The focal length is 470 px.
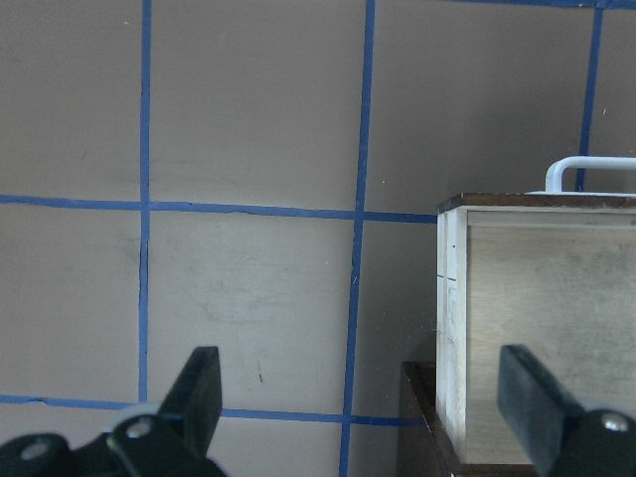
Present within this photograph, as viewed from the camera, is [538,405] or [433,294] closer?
[538,405]

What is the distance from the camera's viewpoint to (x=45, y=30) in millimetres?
495

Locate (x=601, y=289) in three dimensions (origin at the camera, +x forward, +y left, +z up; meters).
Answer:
(0.405, -0.241, -0.046)

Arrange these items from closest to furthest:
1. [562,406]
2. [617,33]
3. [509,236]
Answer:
1. [562,406]
2. [509,236]
3. [617,33]

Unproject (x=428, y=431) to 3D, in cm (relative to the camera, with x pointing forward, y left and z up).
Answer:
(37.9, -8.4, -15.9)

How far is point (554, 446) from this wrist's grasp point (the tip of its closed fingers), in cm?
8.3

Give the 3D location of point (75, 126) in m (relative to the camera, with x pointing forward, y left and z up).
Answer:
(0.505, 0.274, 0.120)

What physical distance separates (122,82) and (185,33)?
86 millimetres

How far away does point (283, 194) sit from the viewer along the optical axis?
1.674ft

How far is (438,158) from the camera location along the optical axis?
505 millimetres

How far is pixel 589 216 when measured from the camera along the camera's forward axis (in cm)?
37.0

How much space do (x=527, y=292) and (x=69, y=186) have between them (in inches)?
18.97

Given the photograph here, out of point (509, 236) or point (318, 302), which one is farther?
point (318, 302)

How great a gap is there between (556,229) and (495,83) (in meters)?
0.188

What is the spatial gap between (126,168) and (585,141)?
0.501m

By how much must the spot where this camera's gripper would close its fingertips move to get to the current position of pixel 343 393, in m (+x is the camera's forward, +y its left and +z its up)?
(0.373, -0.008, -0.140)

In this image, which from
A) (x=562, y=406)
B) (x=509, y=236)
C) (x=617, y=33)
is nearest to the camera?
(x=562, y=406)

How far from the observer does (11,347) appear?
0.531 metres

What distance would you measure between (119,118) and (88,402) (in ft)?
1.073

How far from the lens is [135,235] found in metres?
0.517

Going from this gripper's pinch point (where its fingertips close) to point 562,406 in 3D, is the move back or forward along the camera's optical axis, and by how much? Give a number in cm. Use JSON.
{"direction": "back", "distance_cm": 5.2}

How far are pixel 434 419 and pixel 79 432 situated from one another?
1.356 feet

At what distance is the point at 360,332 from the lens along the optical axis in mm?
525

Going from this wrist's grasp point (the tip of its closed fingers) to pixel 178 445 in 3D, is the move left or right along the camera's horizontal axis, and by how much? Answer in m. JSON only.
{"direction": "left", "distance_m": 0.040}

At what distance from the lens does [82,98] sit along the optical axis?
1.647 feet

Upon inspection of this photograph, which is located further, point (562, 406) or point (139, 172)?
point (139, 172)

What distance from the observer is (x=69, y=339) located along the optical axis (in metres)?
0.530
